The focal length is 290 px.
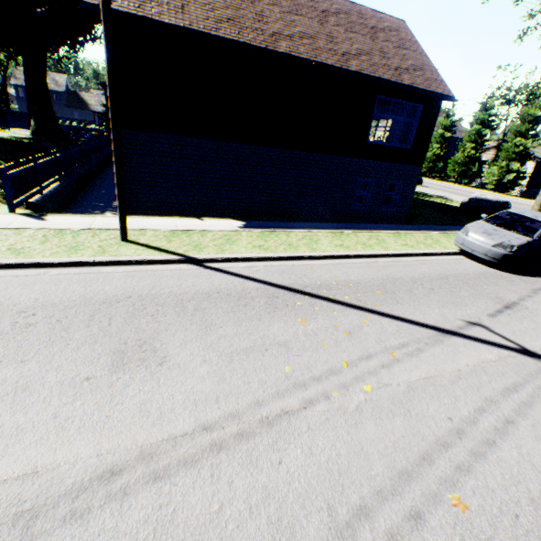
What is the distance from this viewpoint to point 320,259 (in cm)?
817

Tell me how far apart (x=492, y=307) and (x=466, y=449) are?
4630 millimetres

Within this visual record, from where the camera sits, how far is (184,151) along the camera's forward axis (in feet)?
38.5

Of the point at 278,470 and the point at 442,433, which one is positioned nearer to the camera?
the point at 278,470

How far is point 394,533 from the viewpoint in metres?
2.50

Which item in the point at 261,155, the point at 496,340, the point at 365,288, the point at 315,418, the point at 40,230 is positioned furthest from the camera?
the point at 261,155

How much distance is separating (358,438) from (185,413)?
1931 millimetres

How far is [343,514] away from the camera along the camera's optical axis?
8.46 feet

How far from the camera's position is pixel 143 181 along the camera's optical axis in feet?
38.4

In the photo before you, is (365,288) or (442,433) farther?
(365,288)

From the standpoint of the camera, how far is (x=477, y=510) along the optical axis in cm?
272

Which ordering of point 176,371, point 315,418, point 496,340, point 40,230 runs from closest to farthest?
point 315,418 → point 176,371 → point 496,340 → point 40,230

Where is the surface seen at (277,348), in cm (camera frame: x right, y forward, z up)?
(12, 449, -118)

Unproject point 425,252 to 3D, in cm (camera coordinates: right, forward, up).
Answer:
(513, 959, 62)

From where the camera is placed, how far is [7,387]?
3.35 metres

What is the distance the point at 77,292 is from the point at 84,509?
3.74m

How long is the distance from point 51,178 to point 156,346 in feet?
36.9

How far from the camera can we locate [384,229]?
11.8m

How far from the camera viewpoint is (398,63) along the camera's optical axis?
46.6 feet

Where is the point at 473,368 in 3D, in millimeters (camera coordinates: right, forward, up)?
(3193, 4581, -1531)

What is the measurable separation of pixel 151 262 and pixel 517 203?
118 ft

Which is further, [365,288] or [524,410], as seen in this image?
[365,288]

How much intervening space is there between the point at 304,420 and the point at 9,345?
3.91 metres
